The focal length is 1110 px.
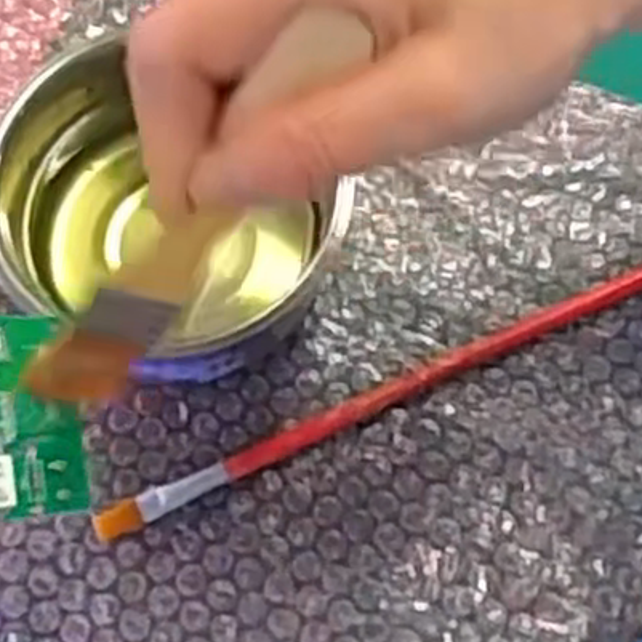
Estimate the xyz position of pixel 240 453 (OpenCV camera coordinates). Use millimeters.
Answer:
(-29, 47, 406)

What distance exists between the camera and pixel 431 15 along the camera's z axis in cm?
22.2

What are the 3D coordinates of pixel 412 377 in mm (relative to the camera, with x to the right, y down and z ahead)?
(33, 20, 410)

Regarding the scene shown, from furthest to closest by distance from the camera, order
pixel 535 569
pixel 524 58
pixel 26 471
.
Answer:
pixel 535 569, pixel 26 471, pixel 524 58

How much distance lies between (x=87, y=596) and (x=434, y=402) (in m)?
0.139

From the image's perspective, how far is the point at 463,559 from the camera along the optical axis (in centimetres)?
39.3

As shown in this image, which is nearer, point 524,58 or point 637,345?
point 524,58

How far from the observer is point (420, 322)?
0.422 metres

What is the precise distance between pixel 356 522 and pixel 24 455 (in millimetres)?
140

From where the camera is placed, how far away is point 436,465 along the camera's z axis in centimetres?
40.4

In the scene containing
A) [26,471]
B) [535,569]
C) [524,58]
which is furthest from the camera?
[535,569]

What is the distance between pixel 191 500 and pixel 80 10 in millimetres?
207

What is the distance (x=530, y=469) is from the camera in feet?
1.323

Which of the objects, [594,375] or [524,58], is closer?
[524,58]

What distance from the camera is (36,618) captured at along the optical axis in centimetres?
38.7

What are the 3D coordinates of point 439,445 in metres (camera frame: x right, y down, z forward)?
(0.043, 0.044, 0.406)

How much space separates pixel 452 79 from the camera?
22.5cm

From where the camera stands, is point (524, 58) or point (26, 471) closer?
point (524, 58)

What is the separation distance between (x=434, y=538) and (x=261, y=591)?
6.2 centimetres

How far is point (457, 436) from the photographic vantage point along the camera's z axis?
407 millimetres

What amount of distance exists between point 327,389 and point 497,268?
8.2 cm

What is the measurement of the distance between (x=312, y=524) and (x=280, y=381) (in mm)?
52

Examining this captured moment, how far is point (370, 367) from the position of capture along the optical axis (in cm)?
41.7
